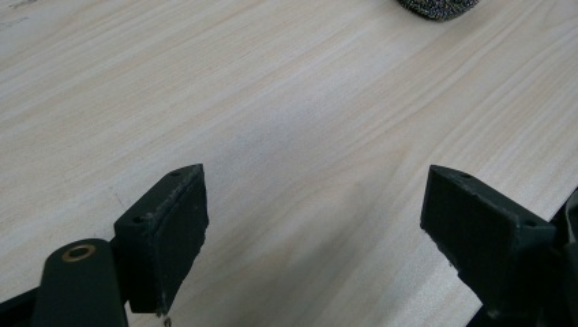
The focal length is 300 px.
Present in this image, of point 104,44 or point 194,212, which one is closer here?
point 194,212

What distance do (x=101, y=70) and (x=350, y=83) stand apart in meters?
0.131

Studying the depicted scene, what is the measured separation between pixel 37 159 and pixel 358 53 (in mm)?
168

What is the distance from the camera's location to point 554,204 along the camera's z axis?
0.141m

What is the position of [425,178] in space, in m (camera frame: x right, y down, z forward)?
(0.065, 0.007, 0.142)

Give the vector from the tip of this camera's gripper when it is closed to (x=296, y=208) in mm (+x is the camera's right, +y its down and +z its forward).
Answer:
(-6, 13, 19)

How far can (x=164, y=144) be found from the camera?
13.9cm

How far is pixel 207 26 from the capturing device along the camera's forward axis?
16.8 cm

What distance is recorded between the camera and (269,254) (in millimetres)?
125

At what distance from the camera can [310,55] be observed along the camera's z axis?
0.540ft

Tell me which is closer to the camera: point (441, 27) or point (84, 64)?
point (84, 64)

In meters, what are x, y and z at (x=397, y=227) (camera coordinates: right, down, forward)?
(0.048, 0.029, 0.132)

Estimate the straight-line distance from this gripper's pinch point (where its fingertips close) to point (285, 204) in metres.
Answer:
0.025

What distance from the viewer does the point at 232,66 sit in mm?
158

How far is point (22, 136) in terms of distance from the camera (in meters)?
0.136

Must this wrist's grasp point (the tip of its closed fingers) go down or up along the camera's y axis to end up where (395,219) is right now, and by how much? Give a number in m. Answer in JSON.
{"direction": "down", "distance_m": 0.018}

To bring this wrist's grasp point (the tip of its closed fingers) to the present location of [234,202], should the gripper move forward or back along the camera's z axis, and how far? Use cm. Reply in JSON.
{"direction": "forward", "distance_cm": 1.8}

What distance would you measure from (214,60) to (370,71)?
8.5cm

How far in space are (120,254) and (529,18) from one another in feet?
0.842

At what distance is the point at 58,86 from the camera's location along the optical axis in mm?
147

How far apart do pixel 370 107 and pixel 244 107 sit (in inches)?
2.56

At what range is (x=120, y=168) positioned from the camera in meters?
0.134

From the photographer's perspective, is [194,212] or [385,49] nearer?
[194,212]

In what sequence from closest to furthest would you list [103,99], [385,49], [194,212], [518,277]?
[518,277], [194,212], [103,99], [385,49]

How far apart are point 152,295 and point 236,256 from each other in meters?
0.058

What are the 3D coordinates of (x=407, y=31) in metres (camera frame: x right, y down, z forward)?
(0.072, -0.079, 0.177)

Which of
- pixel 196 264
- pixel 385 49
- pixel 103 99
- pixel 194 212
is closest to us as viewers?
pixel 194 212
